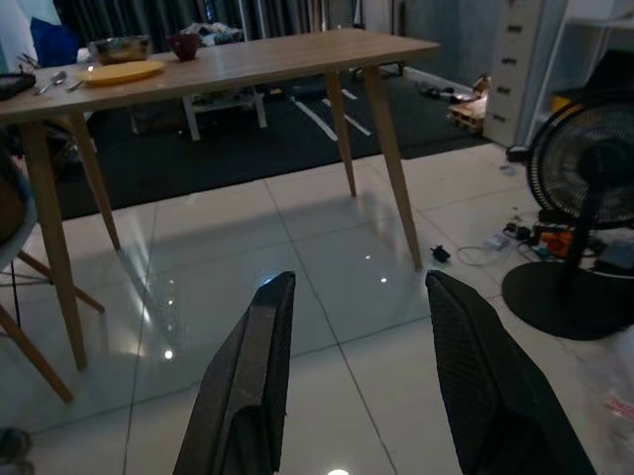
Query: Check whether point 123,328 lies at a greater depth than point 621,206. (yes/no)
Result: yes
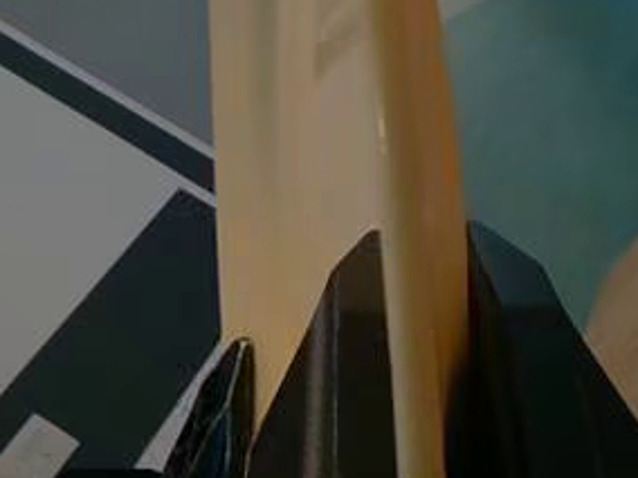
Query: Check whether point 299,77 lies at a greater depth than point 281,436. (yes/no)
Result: yes
